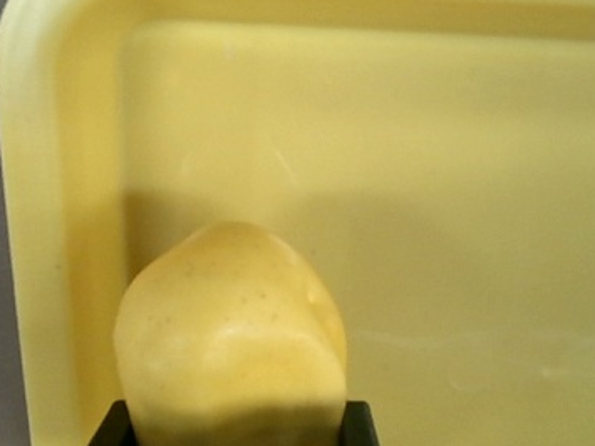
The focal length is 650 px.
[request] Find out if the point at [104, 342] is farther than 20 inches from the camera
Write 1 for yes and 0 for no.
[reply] 0
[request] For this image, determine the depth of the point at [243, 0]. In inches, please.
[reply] About 6.8 inches
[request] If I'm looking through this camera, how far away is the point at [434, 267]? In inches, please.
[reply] About 8.3 inches
